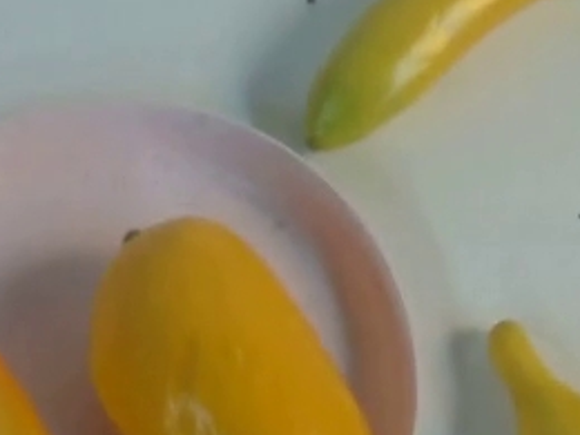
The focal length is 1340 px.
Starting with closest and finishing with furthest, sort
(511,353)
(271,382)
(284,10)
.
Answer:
(271,382) < (511,353) < (284,10)

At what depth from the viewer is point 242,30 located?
484 mm

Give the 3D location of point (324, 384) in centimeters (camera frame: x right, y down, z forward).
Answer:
(1.0, 4.7, 37.6)

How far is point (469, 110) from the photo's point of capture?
0.478 meters

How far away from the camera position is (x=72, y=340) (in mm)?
426

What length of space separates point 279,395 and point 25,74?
0.555ft

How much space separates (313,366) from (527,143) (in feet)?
0.460

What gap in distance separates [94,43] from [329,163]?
0.094m

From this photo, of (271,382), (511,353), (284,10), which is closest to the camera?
(271,382)

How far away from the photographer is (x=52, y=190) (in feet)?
1.461

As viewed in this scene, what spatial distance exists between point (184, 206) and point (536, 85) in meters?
0.134

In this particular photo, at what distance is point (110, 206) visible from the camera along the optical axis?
0.446m

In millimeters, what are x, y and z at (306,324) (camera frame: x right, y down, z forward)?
(5, 31, 394)

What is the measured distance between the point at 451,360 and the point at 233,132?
0.341 feet

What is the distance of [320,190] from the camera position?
0.444m

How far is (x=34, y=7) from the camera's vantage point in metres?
0.481

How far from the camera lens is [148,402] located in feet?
1.205

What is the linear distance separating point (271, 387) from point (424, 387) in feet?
0.275

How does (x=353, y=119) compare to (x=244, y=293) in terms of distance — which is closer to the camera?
(x=244, y=293)

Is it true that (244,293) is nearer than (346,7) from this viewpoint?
Yes

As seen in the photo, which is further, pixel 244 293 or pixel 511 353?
pixel 511 353

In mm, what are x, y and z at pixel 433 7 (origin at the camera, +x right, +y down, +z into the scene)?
(47, -69, 452)

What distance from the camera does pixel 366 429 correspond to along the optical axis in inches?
15.25
